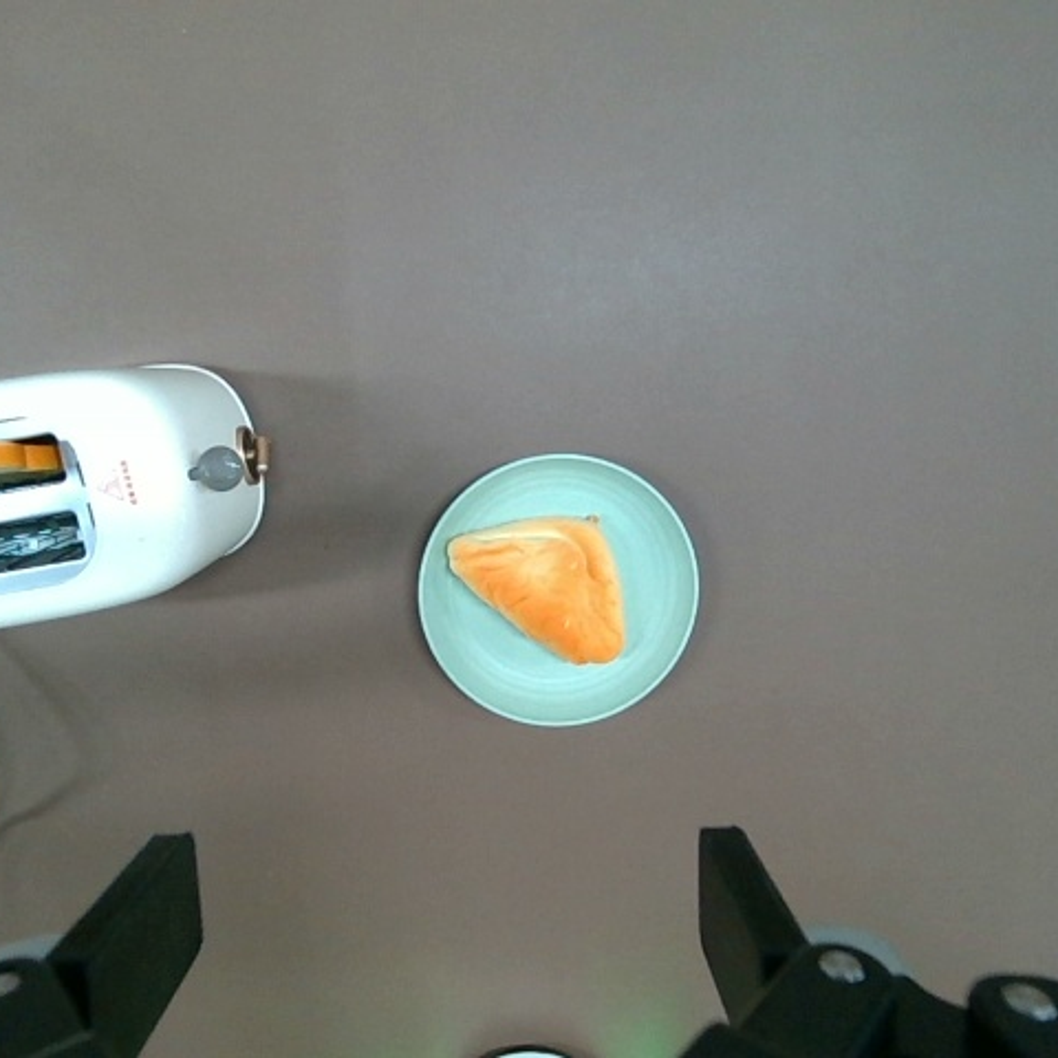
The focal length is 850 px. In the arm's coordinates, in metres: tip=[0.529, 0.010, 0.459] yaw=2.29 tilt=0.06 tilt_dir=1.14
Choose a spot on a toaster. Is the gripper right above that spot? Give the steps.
Toaster: pixel (155, 497)
Spot straight below the gripper: (483, 491)
Error right in the picture ≈ -0.170 m
Error up in the picture ≈ 0.023 m
Picture right, in the arm's axes = (cos(yaw), sin(yaw)) = (cos(2.29), sin(2.29)) = (-0.659, 0.752)
Picture up, in the arm's axes = (-sin(yaw), cos(yaw)) = (-0.752, -0.659)
Move = error right × picture right + error up × picture up = -0.170 × (-0.659, 0.752) + 0.023 × (-0.752, -0.659) = (0.095, -0.143) m
New position = tip + move = (0.529, 0.010) + (0.095, -0.143) = (0.624, -0.133) m
Distance to move = √(0.095² + (-0.143)²) = 0.172 m
Lined up (within 0.02 m)? 0.172 ≥ 0.02, so no
